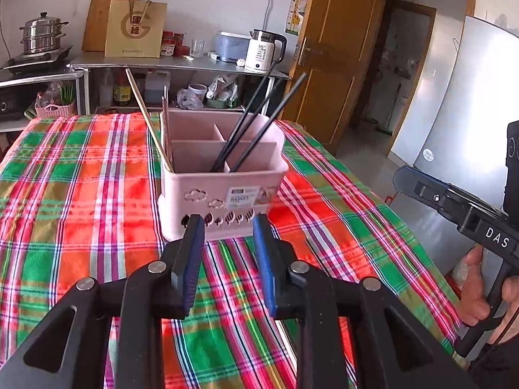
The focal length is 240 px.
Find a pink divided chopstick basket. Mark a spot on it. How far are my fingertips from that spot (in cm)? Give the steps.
Where the fingertips would meet: pixel (230, 221), depth ≈ 13.1 cm
Pink divided chopstick basket: pixel (228, 200), depth ≈ 28.0 cm
Ahead = object depth − fingertip depth = 28.0 − 13.1 = 14.9 cm
Right of the fingertips ≈ -0.3 cm
Down from the fingertips ≈ 1.4 cm
Total distance = √(ahead² + right² + down²) = √(14.9² + (-0.3)² + 1.4²) = 15.0 cm
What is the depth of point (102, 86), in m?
1.263
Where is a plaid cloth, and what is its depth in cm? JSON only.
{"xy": [67, 209], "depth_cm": 28.4}
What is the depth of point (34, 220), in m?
0.245
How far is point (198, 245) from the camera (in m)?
0.100
